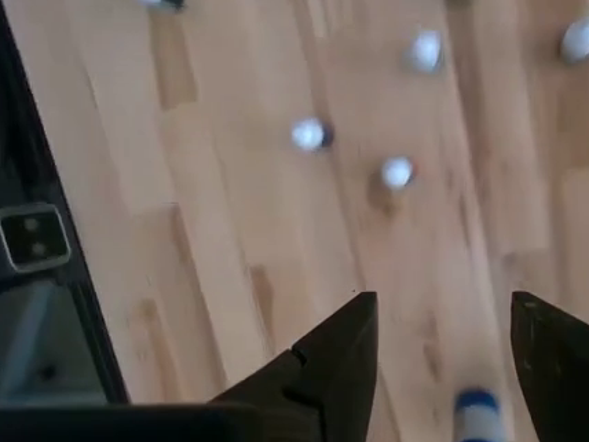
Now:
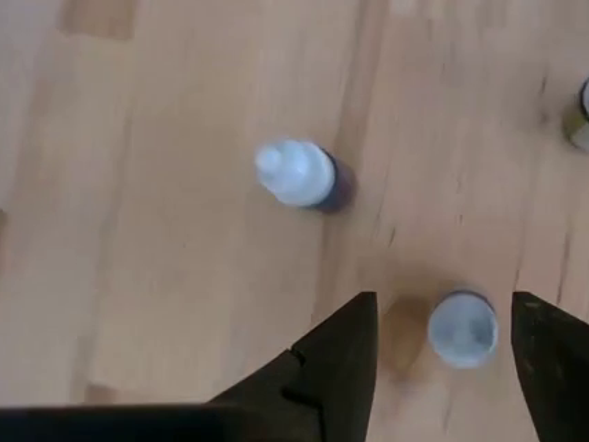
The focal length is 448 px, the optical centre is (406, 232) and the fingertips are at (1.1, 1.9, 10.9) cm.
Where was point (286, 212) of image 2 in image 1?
[306, 155]
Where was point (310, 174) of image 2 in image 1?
[313, 133]
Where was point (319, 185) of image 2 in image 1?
[318, 136]
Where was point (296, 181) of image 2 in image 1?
[307, 139]
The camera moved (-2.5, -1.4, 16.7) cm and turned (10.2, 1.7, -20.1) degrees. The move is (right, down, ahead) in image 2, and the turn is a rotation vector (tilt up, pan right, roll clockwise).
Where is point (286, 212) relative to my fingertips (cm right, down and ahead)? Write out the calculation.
In image 1: (306, 155)
Lens distortion: small
Without the rotation = (306, 155) rotated by (-10.2, -1.7, 20.1) degrees = (313, 202)
Shift in x = 313 − 286 = 27 px
Pixels from centre = 313 − 406 = -93 px
Depth = (focal length × move right − pixels from centre × move ahead) ÷ shift = (448 × (-2.5) − (-93) × 16.7) ÷ 27 = (-1120 − (-1553.1)) ÷ 27 = 433.1 ÷ 27 = 16.0 cm
Right of the camera = (x − centre x) × depth ÷ focal length = (286 − 406) × 16.0 ÷ 448 = -4.3 cm
Down from the camera = (y − centre y) × depth ÷ focal length = (212 − 232) × 16.0 ÷ 448 = -0.7 cm
Offset = (right, down, depth) − fingertips = (-4.3, -0.7, 16.0) − (1.1, 1.9, 10.9) = (-5.4, -2.6, 5.1) cm
Is that point where the fingertips would close? no
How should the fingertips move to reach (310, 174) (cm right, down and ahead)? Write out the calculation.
In image 1: (313, 133)
Lens distortion: small
Without the rotation = (313, 133) rotated by (-10.2, -1.7, 20.1) degrees = (327, 185)
Shift in x = 327 − 310 = 17 px
Pixels from centre = 327 − 406 = -79 px
Depth = (focal length × move right − pixels from centre × move ahead) ÷ shift = (448 × (-2.5) − (-79) × 16.7) ÷ 17 = (-1120 − (-1319.3)) ÷ 17 = 199.3 ÷ 17 = 11.7 cm
Right of the camera = (x − centre x) × depth ÷ focal length = (310 − 406) × 11.7 ÷ 448 = -2.5 cm
Down from the camera = (y − centre y) × depth ÷ focal length = (174 − 232) × 11.7 ÷ 448 = -1.5 cm
Offset = (right, down, depth) − fingertips = (-2.5, -1.5, 11.7) − (1.1, 1.9, 10.9) = (-3.6, -3.4, 0.8) cm
Is that point where the fingertips would close? no
